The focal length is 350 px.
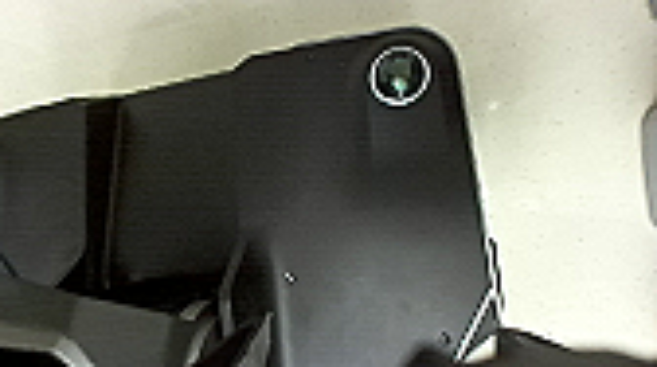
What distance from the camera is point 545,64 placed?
0.538m

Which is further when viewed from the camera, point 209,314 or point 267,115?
point 267,115

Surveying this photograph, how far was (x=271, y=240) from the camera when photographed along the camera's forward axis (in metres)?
0.335

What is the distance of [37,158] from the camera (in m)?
0.424

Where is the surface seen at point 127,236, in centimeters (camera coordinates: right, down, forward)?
(-23.9, 6.4, 41.9)

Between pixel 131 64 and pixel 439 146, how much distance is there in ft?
2.205

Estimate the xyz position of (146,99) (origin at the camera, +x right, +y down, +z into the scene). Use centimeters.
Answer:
(-23.2, -10.8, 45.1)

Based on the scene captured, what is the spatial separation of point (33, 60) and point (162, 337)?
827mm

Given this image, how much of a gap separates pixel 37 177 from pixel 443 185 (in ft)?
1.526

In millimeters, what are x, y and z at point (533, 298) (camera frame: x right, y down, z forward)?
(318, 179, 540)

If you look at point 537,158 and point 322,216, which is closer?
point 322,216

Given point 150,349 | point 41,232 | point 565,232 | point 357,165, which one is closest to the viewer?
point 150,349

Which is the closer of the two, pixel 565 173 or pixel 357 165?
pixel 357 165

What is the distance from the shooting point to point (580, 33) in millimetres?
527

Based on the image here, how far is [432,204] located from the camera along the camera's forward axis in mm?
314

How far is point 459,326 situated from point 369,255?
95 mm

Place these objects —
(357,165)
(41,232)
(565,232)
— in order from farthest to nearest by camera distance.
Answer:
(565,232) → (41,232) → (357,165)

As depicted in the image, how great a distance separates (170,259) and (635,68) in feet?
2.258

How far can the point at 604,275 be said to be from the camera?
0.519 metres

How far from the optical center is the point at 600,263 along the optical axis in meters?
0.521

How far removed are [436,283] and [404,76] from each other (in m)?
0.188

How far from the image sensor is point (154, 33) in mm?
700

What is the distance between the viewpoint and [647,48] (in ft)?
1.670
